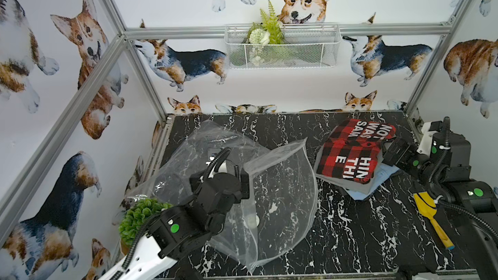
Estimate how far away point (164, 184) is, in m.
0.902
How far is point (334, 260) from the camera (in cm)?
82.3
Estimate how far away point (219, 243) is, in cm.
85.6
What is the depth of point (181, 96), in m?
1.192
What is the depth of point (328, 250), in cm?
84.6
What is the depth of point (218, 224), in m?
0.510
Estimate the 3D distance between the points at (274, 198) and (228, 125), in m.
0.432
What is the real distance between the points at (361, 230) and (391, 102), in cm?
66.9
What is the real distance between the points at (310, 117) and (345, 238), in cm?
56.9
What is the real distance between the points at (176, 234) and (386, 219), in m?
0.731
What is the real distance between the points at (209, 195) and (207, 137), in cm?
71.2
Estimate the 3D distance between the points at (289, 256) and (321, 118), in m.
0.635
